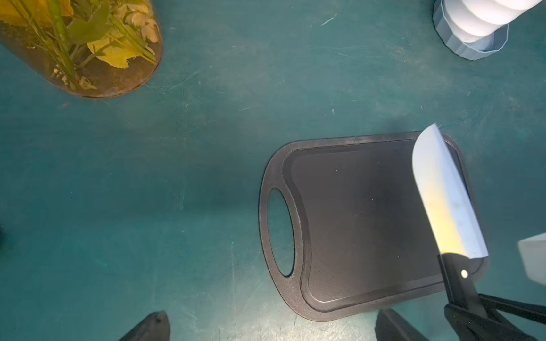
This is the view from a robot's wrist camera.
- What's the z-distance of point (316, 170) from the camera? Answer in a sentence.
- The z-distance from the camera to point (316, 170) is 10.6 inches.
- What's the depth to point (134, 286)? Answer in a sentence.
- Seen from the camera, point (134, 286) lies at a depth of 8.2 inches.
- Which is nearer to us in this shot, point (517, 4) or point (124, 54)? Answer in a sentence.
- In this photo, of point (517, 4) and point (124, 54), the one closer to the camera is point (124, 54).
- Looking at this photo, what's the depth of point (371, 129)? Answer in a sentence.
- Measured from the camera, point (371, 129) is 11.7 inches away.
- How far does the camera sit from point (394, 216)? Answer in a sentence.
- The distance between the lens and point (394, 216) is 10.8 inches.
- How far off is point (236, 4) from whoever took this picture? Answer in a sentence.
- The camera sees point (236, 4) at a depth of 12.0 inches.
